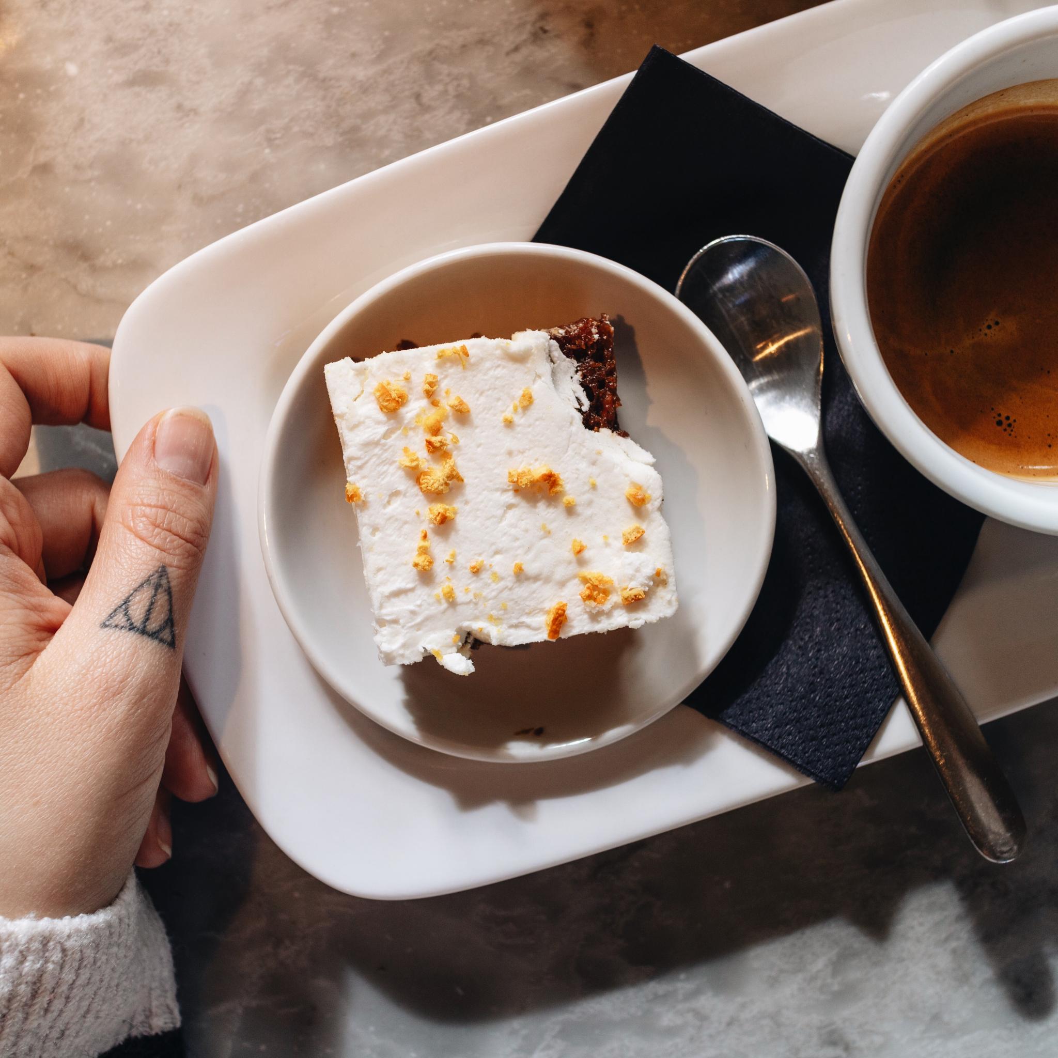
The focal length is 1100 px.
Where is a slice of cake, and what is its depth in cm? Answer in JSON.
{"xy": [499, 494], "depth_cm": 20.6}
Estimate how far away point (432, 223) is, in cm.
22.2
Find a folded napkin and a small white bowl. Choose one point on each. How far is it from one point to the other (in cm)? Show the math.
Folded napkin: at (811, 577), depth ≈ 22.3 cm
Small white bowl: at (653, 411), depth ≈ 22.8 cm
Offset in the image plane ≈ 4.6 cm
Depth offset = 22.8 − 22.3 = 0.5 cm
Distance = √(offset in the image plane² + depth offset²) = √(4.6² + 0.5²) = 4.6 cm
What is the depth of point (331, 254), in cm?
22.2
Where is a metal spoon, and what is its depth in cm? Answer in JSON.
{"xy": [795, 421], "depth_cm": 22.2}
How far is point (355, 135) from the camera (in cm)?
25.7
